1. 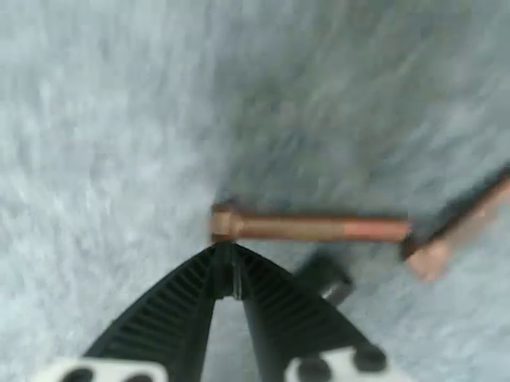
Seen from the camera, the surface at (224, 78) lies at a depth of 11.6 centimetres.
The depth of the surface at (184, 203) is 13.6 centimetres.
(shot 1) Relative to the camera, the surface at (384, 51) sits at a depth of 11.4 centimetres.
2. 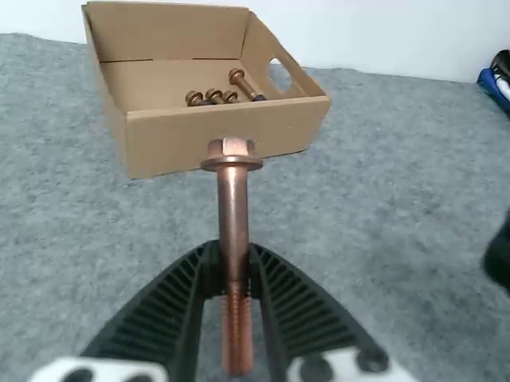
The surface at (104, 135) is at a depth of 33.0 centimetres.
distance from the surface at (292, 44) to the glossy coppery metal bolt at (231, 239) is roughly 43.5 centimetres
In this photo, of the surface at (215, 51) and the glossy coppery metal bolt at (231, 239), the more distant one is the surface at (215, 51).
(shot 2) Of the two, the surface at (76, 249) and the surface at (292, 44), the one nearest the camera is the surface at (76, 249).
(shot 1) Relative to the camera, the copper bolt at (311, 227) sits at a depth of 13.2 centimetres.
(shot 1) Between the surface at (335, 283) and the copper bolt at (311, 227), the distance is 2.3 centimetres.
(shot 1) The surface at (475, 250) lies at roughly 14.7 centimetres from the camera.
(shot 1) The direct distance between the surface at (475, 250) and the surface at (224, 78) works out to 12.1 centimetres.
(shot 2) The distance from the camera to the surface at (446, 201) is 38.5 centimetres.
